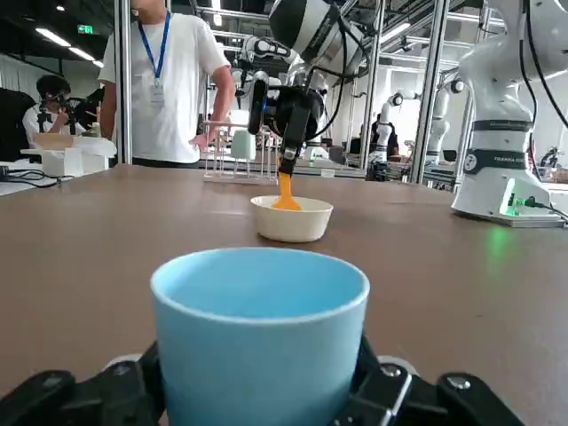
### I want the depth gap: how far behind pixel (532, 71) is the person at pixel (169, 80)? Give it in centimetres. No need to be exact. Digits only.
83

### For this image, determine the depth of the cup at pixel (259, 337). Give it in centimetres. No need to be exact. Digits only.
8

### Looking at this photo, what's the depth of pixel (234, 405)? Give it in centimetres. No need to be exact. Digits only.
9

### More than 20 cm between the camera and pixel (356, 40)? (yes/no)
Yes.

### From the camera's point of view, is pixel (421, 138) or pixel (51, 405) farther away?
pixel (421, 138)

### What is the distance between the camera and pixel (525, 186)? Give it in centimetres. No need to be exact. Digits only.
70

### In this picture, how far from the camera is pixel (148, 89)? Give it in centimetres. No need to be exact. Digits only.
145

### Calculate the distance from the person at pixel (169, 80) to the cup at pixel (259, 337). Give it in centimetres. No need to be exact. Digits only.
159

